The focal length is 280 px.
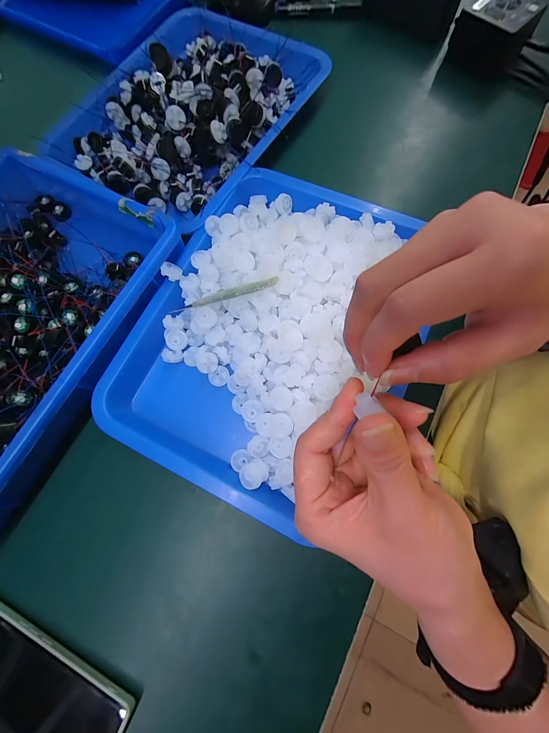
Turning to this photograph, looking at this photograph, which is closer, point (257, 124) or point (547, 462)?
point (547, 462)

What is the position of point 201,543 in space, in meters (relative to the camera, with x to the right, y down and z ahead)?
(-0.066, 0.160, 0.255)

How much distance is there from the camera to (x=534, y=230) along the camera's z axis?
88 mm

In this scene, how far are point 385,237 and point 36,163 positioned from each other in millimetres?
381

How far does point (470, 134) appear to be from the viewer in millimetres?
360

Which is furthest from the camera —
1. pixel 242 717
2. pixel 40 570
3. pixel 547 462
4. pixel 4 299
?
pixel 4 299

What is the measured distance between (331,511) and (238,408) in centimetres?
15.7

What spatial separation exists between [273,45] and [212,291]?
0.362m

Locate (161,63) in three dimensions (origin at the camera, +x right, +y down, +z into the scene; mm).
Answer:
(-141, -377, 351)

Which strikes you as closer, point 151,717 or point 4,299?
point 151,717

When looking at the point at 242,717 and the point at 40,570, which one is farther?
the point at 40,570

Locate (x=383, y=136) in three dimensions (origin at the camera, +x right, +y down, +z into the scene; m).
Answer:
(0.141, -0.297, 0.365)

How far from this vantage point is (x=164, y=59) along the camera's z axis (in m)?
0.350

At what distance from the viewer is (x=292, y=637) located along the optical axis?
23.0cm

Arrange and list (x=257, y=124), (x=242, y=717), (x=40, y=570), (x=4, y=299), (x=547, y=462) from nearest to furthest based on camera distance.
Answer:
(x=547, y=462) < (x=242, y=717) < (x=40, y=570) < (x=4, y=299) < (x=257, y=124)

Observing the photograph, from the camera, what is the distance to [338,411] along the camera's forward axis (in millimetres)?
134

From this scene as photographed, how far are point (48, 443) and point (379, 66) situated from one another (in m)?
0.631

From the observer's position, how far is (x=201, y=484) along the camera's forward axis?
240mm

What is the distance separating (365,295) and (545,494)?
17.2cm

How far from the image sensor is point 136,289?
26.8cm

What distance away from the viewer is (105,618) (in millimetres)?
240

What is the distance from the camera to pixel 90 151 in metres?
0.366

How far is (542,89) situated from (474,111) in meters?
0.090
